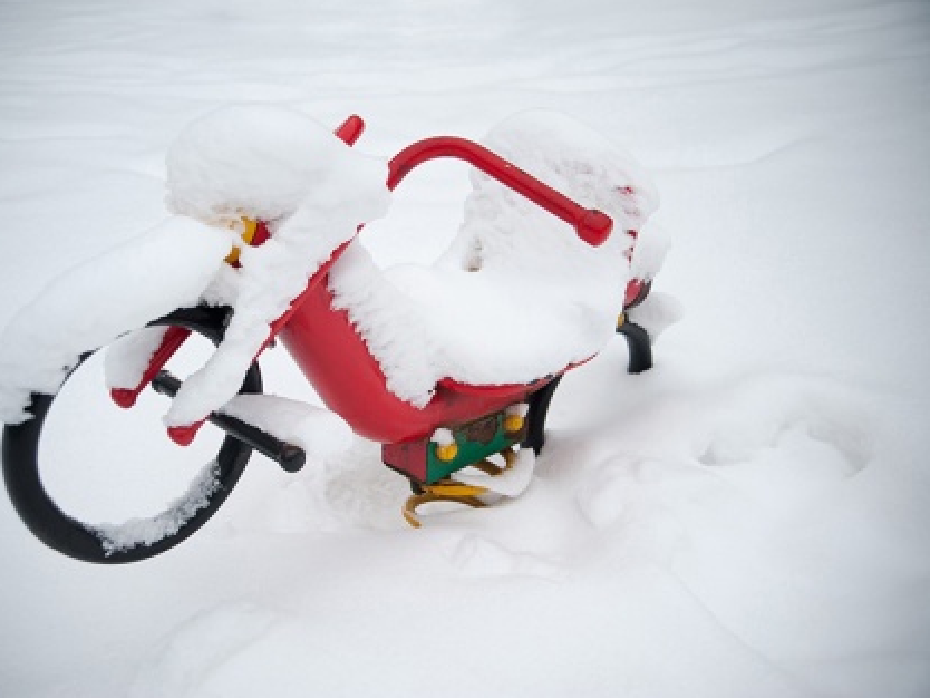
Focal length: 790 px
The red toy motorcycle located at [333, 375] is approximately 401 millimeters in width.
